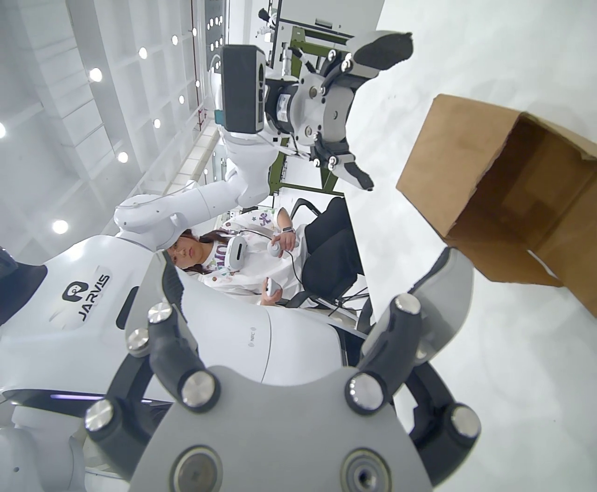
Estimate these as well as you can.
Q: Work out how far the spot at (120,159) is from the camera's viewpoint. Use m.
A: 4.53 meters
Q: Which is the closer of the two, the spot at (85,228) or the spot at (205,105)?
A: the spot at (85,228)
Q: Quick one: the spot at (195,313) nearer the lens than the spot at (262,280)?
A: yes
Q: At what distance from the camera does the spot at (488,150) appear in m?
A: 0.12 meters
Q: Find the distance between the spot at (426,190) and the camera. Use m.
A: 0.17 meters
